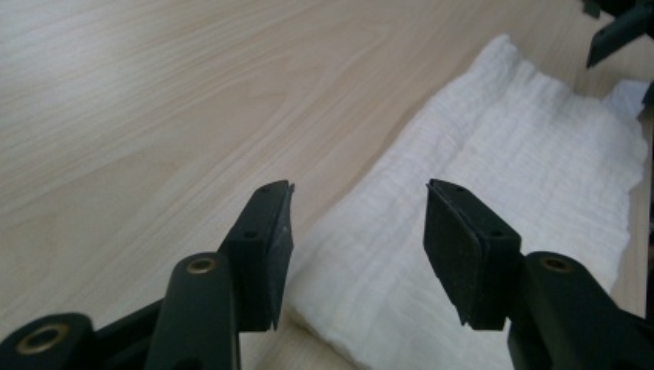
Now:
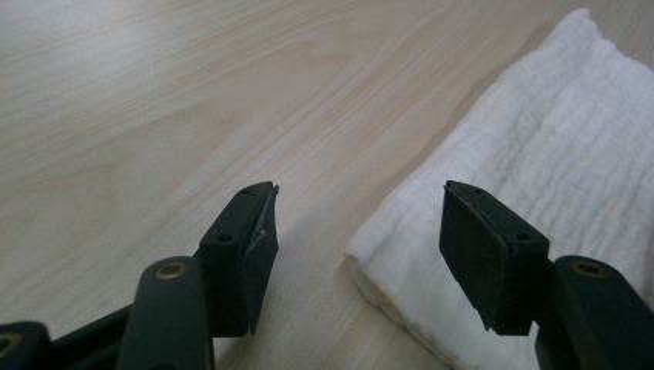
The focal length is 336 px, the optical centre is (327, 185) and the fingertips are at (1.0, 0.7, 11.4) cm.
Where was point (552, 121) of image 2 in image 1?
[474, 141]
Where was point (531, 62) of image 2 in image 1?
[454, 88]
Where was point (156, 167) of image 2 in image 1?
[97, 213]
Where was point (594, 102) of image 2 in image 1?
[515, 121]
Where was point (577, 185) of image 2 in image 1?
[495, 199]
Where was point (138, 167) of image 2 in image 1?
[79, 215]
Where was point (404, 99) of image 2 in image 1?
[338, 130]
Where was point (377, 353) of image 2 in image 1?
out of view
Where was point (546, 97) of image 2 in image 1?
[468, 120]
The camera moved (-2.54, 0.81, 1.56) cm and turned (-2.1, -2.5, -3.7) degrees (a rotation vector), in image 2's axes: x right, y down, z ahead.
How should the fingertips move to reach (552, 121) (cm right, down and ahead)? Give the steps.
In image 1: (474, 141)
Lens distortion: small
With the camera's turn undone = (474, 141) rotated by (2.1, 2.5, 3.7) degrees = (496, 138)
Disparity in x = 496 - 552 = -56 px
Pixels from centre = 496 - 327 = 169 px
Depth = (focal length * move right - pixels from centre * move ahead) / disparity = (336 * (-2.54) - 169 * 1.56) / (-56) = (-853.44 - 263.64) / (-56) = -1117.08 / (-56) = 19.9 cm
Right of the camera: about 13.5 cm
Down from the camera: about -3.9 cm
Offset = (right, down, depth) - fingertips = (13.5, -3.9, 19.9) - (1.0, 0.7, 11.4) = (12.5, -4.6, 8.5) cm
Is that point where the fingertips would close? no
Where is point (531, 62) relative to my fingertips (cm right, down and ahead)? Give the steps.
In image 1: (454, 88)
Lens distortion: small
With the camera's turn undone = (454, 88) rotated by (2.1, 2.5, 3.7) degrees = (479, 82)
Disparity in x = 479 - 531 = -52 px
Pixels from centre = 479 - 327 = 152 px
Depth = (focal length * move right - pixels from centre * move ahead) / disparity = (336 * (-2.54) - 152 * 1.56) / (-52) = (-853.44 - 237.12) / (-52) = -1090.56 / (-52) = 21.0 cm
Right of the camera: about 12.9 cm
Down from the camera: about -7.8 cm
Offset = (right, down, depth) - fingertips = (12.9, -7.8, 21.0) - (1.0, 0.7, 11.4) = (11.9, -8.5, 9.6) cm
Is that point where the fingertips would close? no
